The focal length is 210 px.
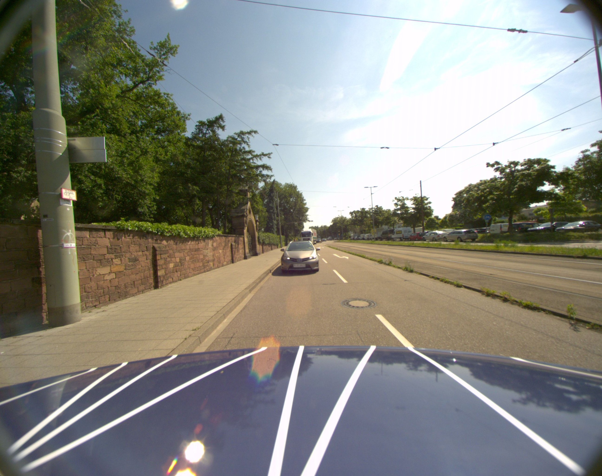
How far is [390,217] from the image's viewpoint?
171 feet

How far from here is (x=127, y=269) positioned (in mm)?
5900

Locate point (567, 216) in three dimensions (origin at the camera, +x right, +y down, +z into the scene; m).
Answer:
(51.95, -4.63, 41.37)

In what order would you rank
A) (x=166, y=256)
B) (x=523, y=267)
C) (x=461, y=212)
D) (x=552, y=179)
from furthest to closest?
(x=461, y=212), (x=552, y=179), (x=523, y=267), (x=166, y=256)

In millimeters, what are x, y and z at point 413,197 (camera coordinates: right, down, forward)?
(22077, -8417, 41769)

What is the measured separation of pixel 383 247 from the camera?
81.1 feet

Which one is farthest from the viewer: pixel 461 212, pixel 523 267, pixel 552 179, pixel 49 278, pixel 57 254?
pixel 461 212

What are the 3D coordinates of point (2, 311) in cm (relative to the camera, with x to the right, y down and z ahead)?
(-486, 115, 343)

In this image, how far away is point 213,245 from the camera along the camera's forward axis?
11.5 metres

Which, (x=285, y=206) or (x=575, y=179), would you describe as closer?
(x=575, y=179)

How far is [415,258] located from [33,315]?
15.2m

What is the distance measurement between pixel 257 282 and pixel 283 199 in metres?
50.5

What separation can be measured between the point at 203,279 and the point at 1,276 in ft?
19.6

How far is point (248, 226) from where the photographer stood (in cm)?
2021

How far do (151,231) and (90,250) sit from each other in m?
2.13

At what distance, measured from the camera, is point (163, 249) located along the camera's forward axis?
7.48 metres

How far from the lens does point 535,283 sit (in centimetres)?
617

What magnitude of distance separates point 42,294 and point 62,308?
91 cm

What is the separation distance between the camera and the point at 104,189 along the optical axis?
9.48 metres

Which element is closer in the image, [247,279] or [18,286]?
[18,286]

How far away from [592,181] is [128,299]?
35.5m

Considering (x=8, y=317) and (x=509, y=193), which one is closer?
(x=8, y=317)

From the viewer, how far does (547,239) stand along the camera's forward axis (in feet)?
60.0
